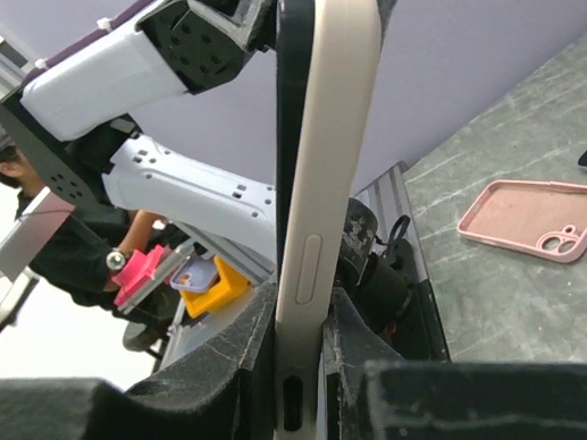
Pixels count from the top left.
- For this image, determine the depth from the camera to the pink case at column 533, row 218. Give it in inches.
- I'd estimate 18 inches.
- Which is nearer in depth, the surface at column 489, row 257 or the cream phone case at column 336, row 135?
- The cream phone case at column 336, row 135 is closest.
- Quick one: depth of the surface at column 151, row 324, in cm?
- That's 158 centimeters.
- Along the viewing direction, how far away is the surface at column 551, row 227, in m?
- It's roughly 0.43 meters from the lens.
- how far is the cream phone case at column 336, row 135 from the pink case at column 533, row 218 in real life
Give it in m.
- Estimated: 0.42 meters.
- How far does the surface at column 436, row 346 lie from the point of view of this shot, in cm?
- Estimated at 44 centimeters.
